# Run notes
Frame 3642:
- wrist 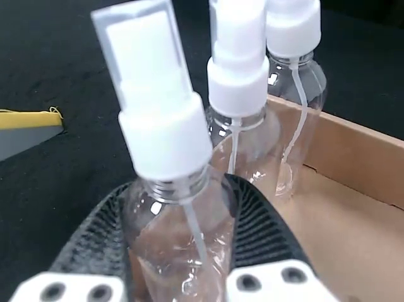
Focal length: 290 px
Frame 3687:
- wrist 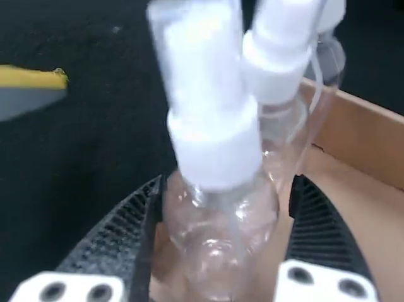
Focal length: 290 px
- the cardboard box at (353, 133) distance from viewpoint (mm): 181
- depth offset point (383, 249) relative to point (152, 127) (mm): -54
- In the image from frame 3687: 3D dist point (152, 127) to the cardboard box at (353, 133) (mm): 142
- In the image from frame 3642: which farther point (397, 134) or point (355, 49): point (355, 49)
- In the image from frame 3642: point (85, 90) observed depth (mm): 292
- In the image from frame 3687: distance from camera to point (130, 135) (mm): 225
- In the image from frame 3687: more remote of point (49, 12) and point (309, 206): point (49, 12)
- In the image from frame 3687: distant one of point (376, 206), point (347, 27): point (347, 27)
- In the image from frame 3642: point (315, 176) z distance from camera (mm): 211
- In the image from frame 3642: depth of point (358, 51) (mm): 297
